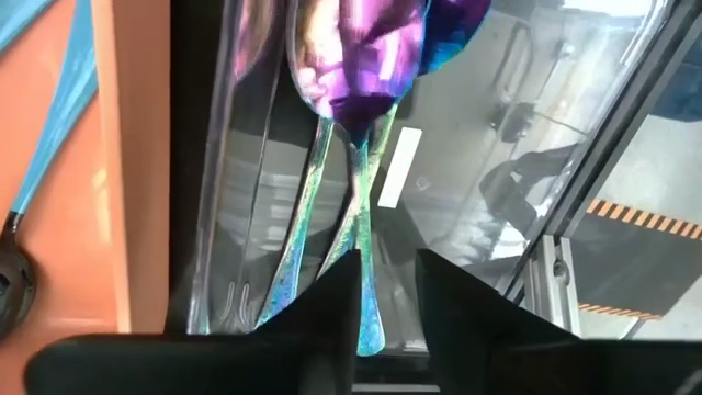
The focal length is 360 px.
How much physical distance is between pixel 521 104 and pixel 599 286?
0.501 feet

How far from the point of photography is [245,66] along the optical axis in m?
0.131

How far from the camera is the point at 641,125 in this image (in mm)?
176

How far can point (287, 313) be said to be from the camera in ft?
0.215

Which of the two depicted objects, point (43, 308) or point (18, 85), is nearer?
point (18, 85)

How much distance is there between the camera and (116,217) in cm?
6.8

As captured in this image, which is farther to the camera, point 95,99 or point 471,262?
point 471,262

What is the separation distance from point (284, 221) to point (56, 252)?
9.5 cm

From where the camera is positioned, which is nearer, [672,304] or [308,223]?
[308,223]

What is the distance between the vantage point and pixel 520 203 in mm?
186

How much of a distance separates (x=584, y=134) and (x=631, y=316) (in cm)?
17.2

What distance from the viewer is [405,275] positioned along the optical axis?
0.645 ft

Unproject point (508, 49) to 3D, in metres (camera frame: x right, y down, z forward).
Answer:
(0.063, -0.062, 0.145)

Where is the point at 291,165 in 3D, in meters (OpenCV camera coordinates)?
(-0.027, -0.016, 0.154)

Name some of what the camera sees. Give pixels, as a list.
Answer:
- thin iridescent purple-rainbow metal spoons (362, 99)
- purple spoons (362, 66)

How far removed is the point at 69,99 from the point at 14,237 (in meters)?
0.066

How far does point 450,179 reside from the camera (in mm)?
171

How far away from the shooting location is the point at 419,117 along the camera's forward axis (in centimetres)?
15.3
